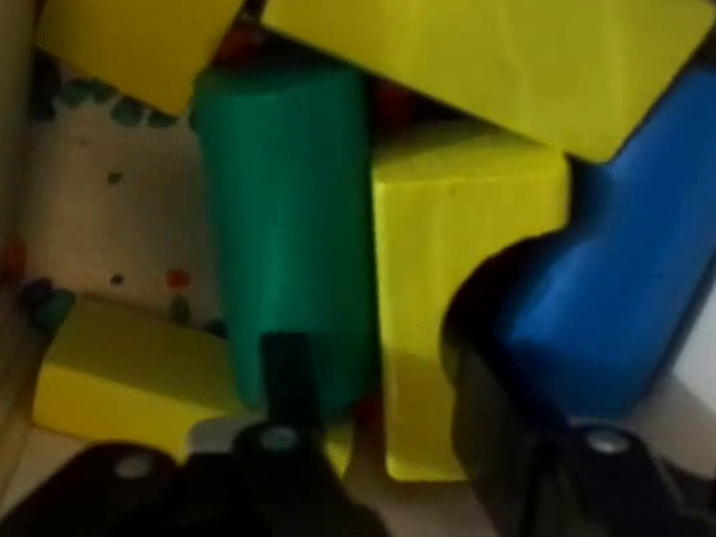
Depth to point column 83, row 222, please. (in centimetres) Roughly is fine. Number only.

19

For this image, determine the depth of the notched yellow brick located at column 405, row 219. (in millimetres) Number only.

161

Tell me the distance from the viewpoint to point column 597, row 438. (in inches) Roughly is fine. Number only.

5

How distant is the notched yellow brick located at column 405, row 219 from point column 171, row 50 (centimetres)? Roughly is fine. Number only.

5

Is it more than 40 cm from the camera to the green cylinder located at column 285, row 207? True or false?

False

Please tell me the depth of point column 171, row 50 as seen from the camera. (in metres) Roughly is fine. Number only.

0.16

